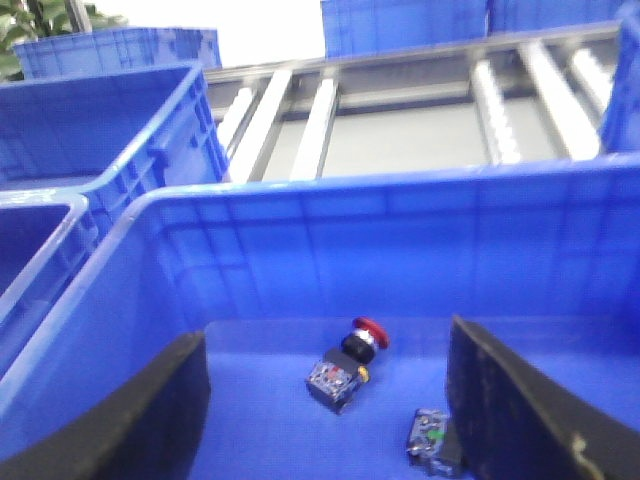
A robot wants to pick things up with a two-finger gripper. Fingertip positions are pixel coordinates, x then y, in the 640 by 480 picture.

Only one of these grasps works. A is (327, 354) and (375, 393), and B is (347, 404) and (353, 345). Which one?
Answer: A

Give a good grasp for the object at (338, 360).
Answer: [[311, 360], [382, 397]]

